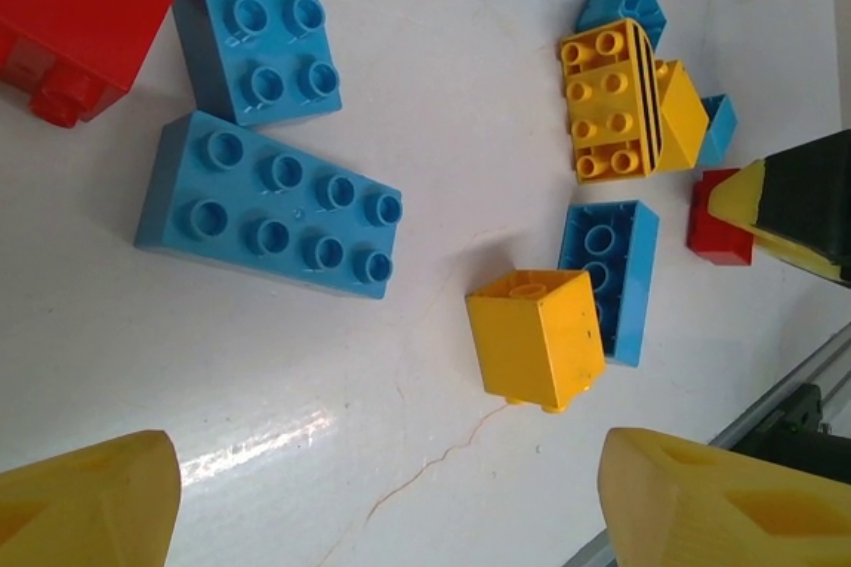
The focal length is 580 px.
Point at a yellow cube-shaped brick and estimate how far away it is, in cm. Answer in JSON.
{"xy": [684, 117], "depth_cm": 25.7}
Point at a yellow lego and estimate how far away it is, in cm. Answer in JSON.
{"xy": [533, 319], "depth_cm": 18.9}
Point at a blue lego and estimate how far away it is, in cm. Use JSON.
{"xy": [609, 240], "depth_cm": 23.9}
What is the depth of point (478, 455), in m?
0.212
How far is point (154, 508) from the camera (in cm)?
8.7
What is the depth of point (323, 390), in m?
0.170
